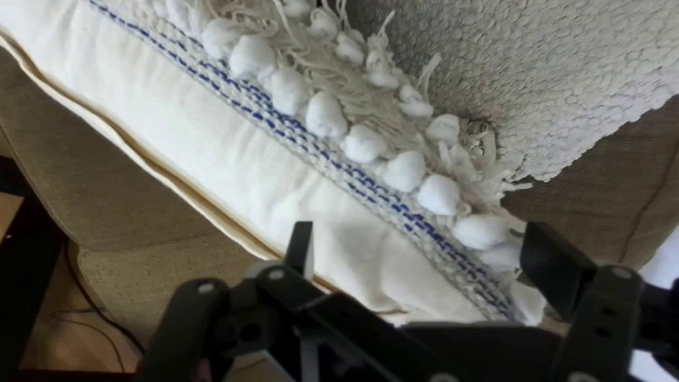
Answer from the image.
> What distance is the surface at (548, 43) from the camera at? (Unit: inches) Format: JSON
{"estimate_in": 14.1}
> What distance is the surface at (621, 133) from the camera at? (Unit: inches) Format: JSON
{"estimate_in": 17.0}
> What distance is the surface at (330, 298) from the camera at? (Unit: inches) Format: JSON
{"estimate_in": 3.8}
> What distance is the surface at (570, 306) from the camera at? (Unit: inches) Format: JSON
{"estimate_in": 5.0}
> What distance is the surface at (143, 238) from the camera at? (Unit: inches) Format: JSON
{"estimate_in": 29.1}
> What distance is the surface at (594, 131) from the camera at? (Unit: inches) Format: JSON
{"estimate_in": 15.9}
